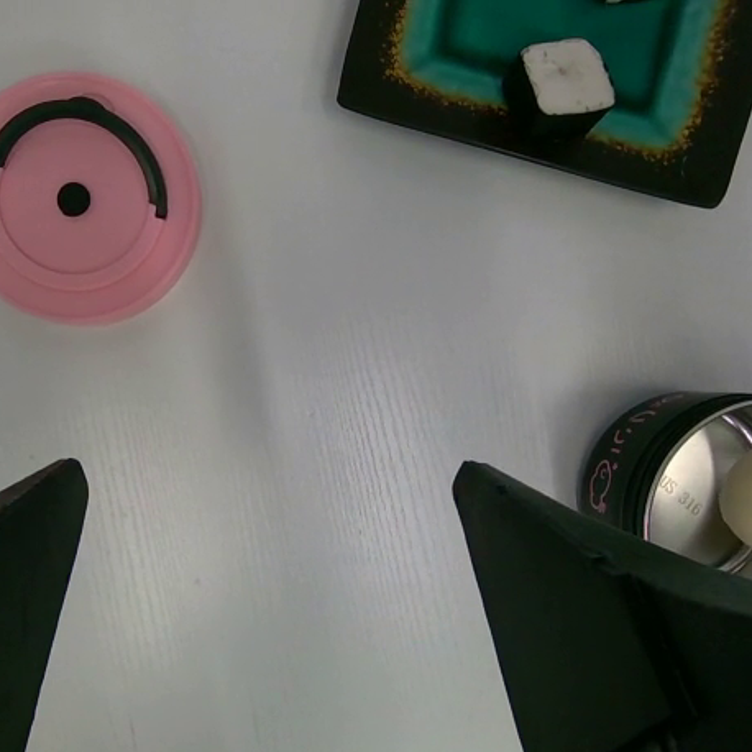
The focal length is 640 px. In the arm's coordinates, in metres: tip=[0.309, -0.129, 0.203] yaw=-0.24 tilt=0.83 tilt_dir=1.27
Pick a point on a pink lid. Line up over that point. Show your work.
Pink lid: at (74, 192)
Where the gripper would land: (254, 419)
Gap right in the image ≈ -0.089 m
Gap up in the image ≈ 0.112 m
Image right, in the arm's axes = (cos(yaw), sin(yaw)) = (cos(-0.24), sin(-0.24)) = (0.971, -0.238)
Image up, in the arm's axes = (-sin(yaw), cos(yaw)) = (0.238, 0.971)
Move = gap right · image right + gap up · image up = -0.089 · (0.971, -0.238) + 0.112 · (0.238, 0.971) = (-0.060, 0.130) m
Target = tip + move = (0.309, -0.129) + (-0.060, 0.130) = (0.249, 0.001) m
Length of the move = √((-0.060)² + 0.130²) = 0.143 m
Already lined up (within 0.02 m)? 0.143 ≥ 0.02, so no
